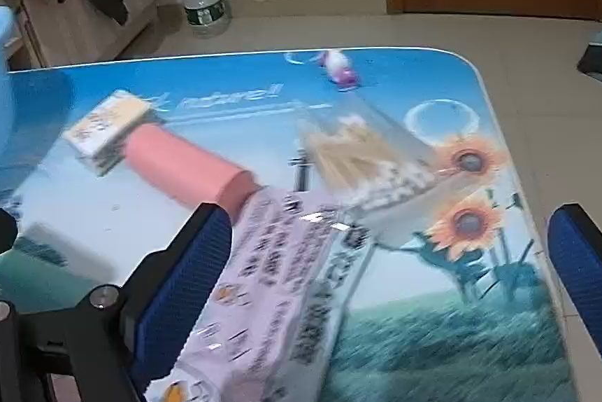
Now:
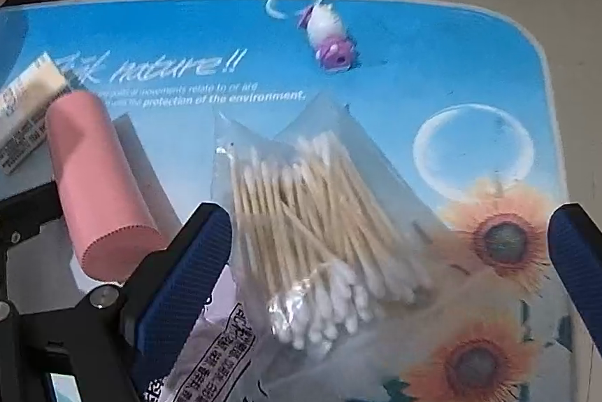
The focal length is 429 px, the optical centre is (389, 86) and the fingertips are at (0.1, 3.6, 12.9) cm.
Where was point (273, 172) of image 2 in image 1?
[329, 135]
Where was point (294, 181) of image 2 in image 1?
[344, 136]
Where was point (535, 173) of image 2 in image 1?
[482, 129]
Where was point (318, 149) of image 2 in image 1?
[354, 122]
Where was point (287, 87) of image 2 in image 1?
[318, 102]
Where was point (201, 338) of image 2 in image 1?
[299, 224]
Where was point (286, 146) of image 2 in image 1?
[334, 121]
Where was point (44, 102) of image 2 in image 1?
[134, 119]
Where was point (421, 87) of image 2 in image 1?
[404, 93]
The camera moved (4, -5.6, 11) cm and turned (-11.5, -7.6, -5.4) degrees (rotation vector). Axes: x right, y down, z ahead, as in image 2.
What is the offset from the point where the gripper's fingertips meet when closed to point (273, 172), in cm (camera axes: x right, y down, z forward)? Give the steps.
Same point in image 1: (329, 135)
Lens distortion: small
Corrected for the turn = (329, 135) rotated by (11.5, 7.6, 5.4) degrees = (386, 45)
Shift in y = 45 - 172 = -127 px
Pixels from centre = 45 - 86 = -41 px
Depth = (focal length * move down - pixels from centre * move ahead) / shift = (429 * (-5.6) - (-41) * 11) / (-127) = (-2402.4 - (-451)) / (-127) = -1951.4 / (-127) = 15.4 cm
Right of the camera ≈ -4.3 cm
Down from the camera ≈ 3.2 cm
From the fingertips = (right, down, depth) - fingertips = (-4.3, 3.2, 15.4) - (0.1, 3.6, 12.9) = (-4.4, -0.4, 2.5) cm
Between the fingers? no
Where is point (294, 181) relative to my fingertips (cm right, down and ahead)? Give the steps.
Same point in image 1: (344, 136)
Lens distortion: small
Corrected for the turn = (344, 136) rotated by (11.5, 7.6, 5.4) degrees = (401, 48)
Shift in y = 48 - 181 = -133 px
Pixels from centre = 48 - 86 = -38 px
Depth = (focal length * move down - pixels from centre * move ahead) / shift = (429 * (-5.6) - (-38) * 11) / (-133) = (-2402.4 - (-418)) / (-133) = -1984.4 / (-133) = 14.9 cm
Right of the camera = (x - centre x) * depth / focal length = (294 - 389) * 14.9 / 429 = -3.3 cm
Down from the camera = (y - centre y) * depth / focal length = (181 - 86) * 14.9 / 429 = 3.3 cm
From the fingertips = (right, down, depth) - fingertips = (-3.3, 3.3, 14.9) - (0.1, 3.6, 12.9) = (-3.4, -0.3, 2.0) cm
Between the fingers? no
